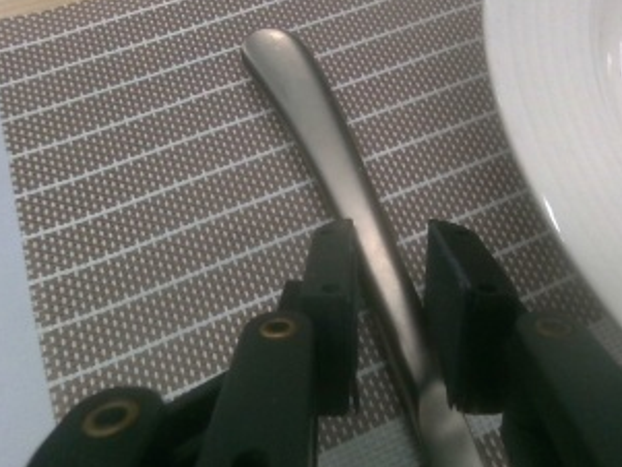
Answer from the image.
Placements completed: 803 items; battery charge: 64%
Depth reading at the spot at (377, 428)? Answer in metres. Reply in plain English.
0.096m or so.
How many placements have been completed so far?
803 items
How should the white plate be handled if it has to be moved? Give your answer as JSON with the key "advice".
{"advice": "Grip it gently by the rim, keep it level and set it down softly so it does not chip."}
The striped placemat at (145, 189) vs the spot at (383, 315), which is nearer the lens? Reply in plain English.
The nearer one is the spot at (383, 315).
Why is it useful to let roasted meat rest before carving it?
Resting helps the meat hold on to its juices when it is cut.
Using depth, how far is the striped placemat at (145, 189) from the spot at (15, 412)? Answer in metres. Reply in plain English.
About 0.059m, straight-line.
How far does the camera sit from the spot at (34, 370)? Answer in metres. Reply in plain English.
The depth is 0.108m.
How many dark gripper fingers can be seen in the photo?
There are two dark gripper fingers in view.
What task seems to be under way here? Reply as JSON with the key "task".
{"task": "picking up or setting down a metal utensil on a placemat beside a plate"}
